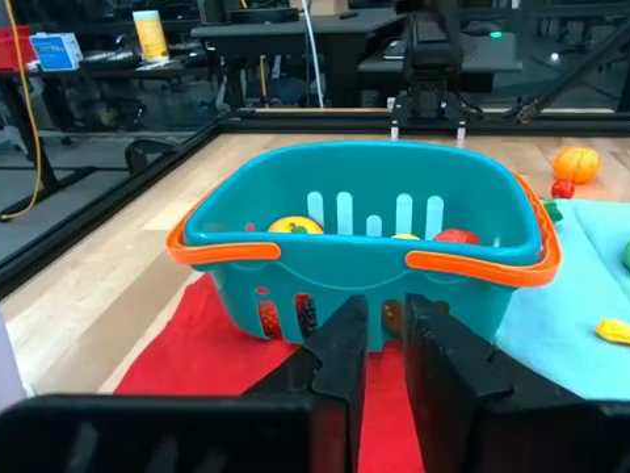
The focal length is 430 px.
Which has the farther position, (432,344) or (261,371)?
(261,371)

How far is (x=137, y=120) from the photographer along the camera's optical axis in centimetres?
380.9

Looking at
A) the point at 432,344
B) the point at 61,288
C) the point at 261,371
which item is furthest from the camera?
the point at 61,288

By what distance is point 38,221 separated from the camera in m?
2.575

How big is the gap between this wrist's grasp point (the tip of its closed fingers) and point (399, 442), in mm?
155

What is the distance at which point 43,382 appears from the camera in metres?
0.297

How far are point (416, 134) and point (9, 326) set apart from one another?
0.596 meters

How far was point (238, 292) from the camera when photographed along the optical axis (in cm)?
27.5

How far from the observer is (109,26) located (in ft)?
7.799

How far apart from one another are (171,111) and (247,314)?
382.0 cm

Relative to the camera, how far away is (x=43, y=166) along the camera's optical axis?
9.469ft

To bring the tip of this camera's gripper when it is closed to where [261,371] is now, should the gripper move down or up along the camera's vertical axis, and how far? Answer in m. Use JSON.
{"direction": "down", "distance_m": 0.069}

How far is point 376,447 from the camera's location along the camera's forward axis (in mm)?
228

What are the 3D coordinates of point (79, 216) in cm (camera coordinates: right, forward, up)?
(-26.1, 49.3, 2.3)

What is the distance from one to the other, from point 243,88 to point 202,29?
1.419 meters

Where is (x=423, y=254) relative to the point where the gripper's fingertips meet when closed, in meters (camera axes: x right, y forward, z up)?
(0.037, 0.106, 0.011)

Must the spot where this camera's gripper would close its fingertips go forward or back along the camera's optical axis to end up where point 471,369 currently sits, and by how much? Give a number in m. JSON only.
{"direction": "back", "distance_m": 0.044}

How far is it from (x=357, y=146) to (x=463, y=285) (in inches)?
6.80

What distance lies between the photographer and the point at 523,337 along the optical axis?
11.35 inches

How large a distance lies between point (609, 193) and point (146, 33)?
211.2cm

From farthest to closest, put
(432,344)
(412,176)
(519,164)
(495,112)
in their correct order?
(495,112) > (519,164) > (412,176) > (432,344)

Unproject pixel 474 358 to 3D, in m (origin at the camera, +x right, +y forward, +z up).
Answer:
(0.026, 0.068, -0.020)

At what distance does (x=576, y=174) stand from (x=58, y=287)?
57.0cm

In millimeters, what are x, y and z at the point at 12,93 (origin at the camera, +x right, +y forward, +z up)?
(-1815, 2697, 858)

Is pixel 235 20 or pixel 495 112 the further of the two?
pixel 235 20

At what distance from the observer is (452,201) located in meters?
0.353

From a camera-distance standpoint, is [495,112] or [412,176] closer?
[412,176]
